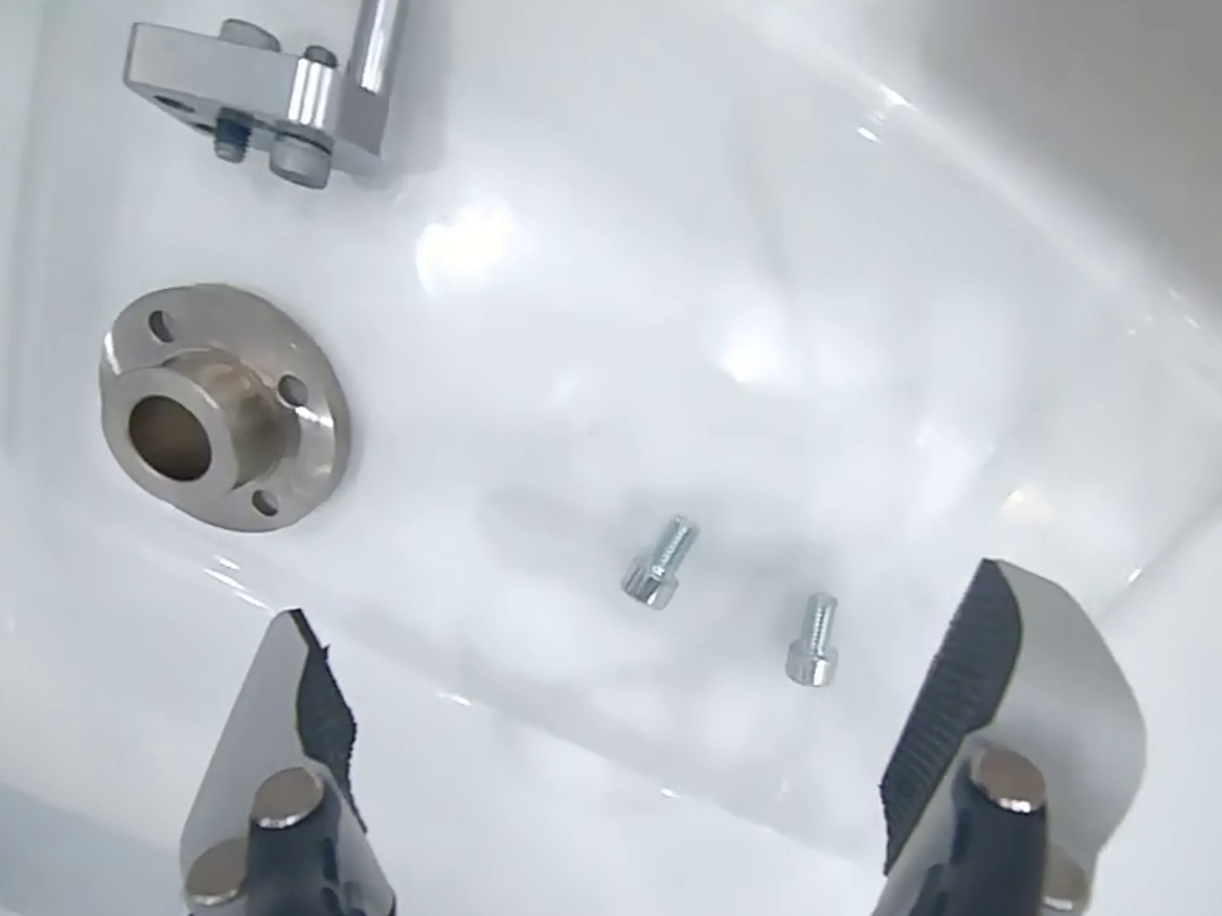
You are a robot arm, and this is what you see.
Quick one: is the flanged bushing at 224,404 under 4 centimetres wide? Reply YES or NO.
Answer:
NO
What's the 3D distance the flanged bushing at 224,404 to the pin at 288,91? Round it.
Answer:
6 centimetres
